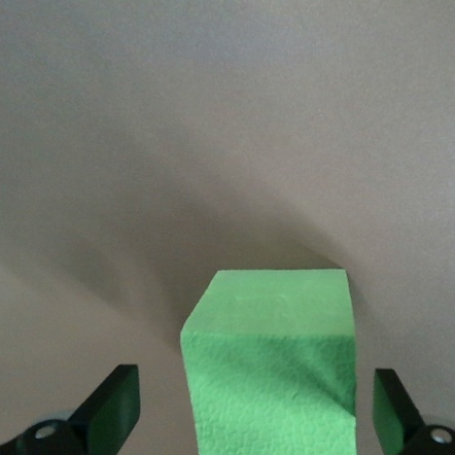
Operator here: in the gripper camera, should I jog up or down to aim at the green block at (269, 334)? up
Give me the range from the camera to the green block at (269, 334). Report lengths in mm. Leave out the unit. 129
